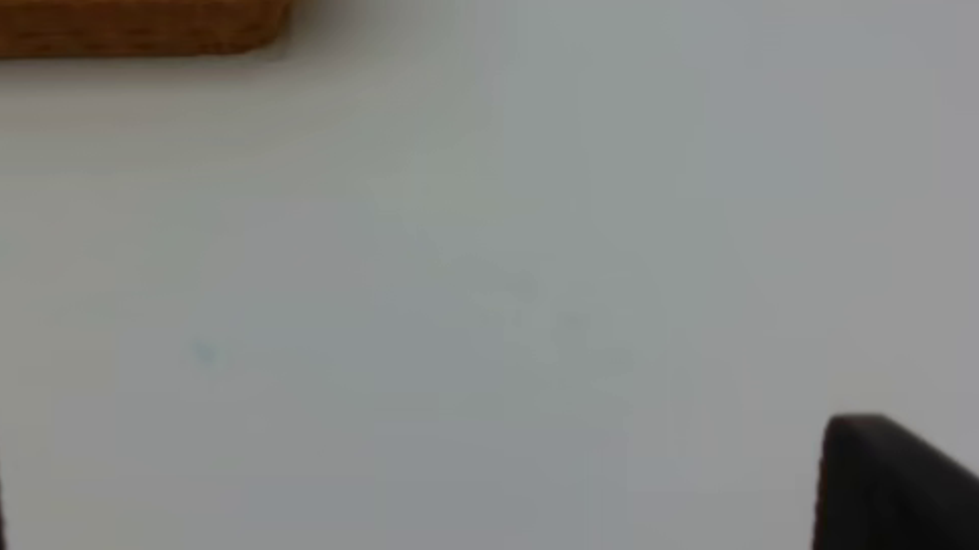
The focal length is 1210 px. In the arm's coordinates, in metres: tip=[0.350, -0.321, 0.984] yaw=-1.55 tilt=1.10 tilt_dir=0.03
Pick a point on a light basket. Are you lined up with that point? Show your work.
Light basket: at (33, 15)
Going straight down, the gripper lands: below the image
Offset right in the image ≈ -0.143 m
Offset up in the image ≈ 0.320 m
Image right, in the arm's axes = (cos(yaw), sin(yaw)) = (cos(-1.55), sin(-1.55)) = (0.021, -1.000)
Image up, in the arm's axes = (-sin(yaw), cos(yaw)) = (1.000, 0.021)
Move = offset right × image right + offset up × image up = -0.143 × (0.021, -1.000) + 0.320 × (1.000, 0.021) = (0.317, 0.150) m
Target = tip + move = (0.350, -0.321) + (0.317, 0.150) = (0.667, -0.171) m
Distance to move = √(0.317² + 0.150²) = 0.351 m
Lined up (within 0.02 m)? 0.351 ≥ 0.02, so no
